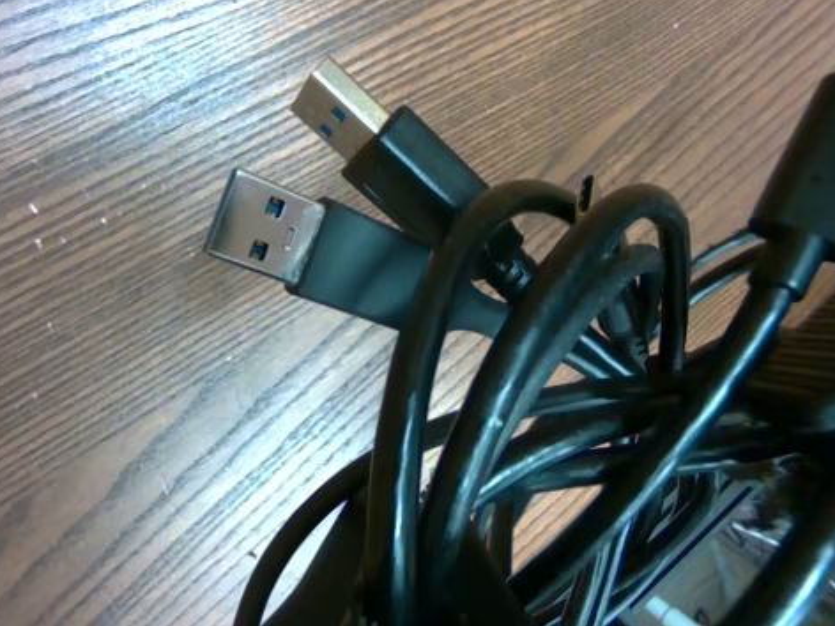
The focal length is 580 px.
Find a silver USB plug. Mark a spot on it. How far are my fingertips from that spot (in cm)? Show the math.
Where the fingertips would meet: at (410, 513), depth ≈ 9.5 cm
Silver USB plug: at (266, 220), depth ≈ 7.4 cm
Ahead = object depth - fingertip depth = 7.4 - 9.5 = -2.1 cm
Right of the fingertips ≈ -1.8 cm
Down from the fingertips ≈ -4.5 cm
Distance = sqrt(ahead^2 + right^2 + down^2) = sqrt((-2.1)^2 + (-1.8)^2 + (-4.5)^2) = 5.3 cm
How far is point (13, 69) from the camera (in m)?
0.168
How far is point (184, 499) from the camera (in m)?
0.220
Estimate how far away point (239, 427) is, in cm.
22.4
